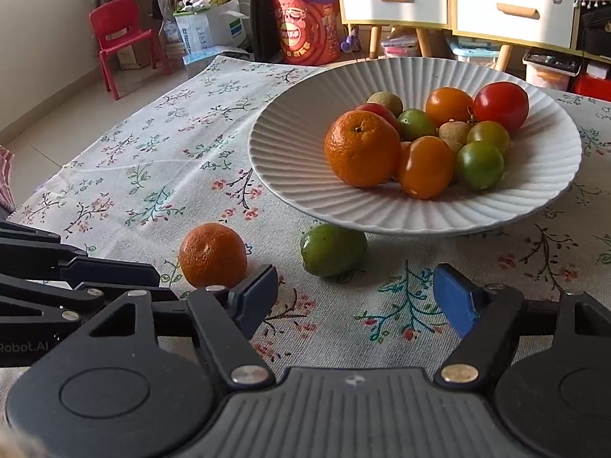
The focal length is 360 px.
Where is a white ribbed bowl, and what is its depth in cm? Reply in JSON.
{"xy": [290, 169], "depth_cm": 19.5}
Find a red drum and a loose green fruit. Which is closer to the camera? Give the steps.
Red drum: pixel (304, 30), depth ≈ 124.7 cm
Loose green fruit: pixel (333, 249), depth ≈ 16.5 cm
Comparison: 16.5 < 124.7
Closer to the camera: loose green fruit
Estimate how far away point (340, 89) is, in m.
0.272
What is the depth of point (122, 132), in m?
0.344
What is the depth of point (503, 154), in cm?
19.1
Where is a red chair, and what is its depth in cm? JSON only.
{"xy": [123, 40], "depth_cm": 146.2}
